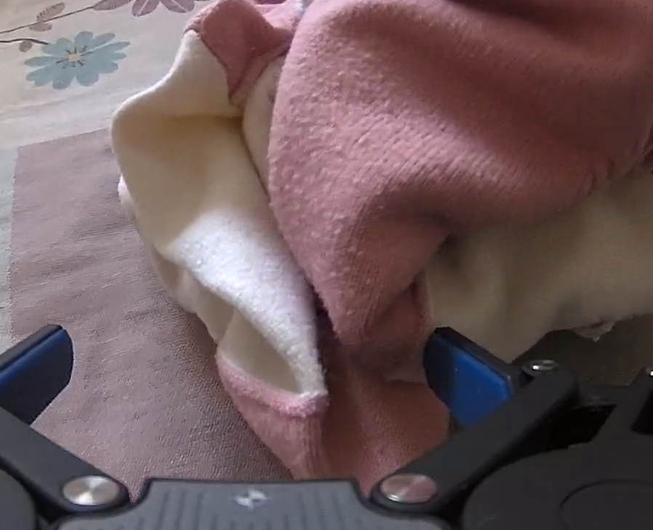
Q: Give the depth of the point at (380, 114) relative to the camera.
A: about 13.3 cm
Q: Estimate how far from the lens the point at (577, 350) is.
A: about 22.9 cm
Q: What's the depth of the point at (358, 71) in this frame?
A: about 13.3 cm
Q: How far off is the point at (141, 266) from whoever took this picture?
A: about 23.5 cm
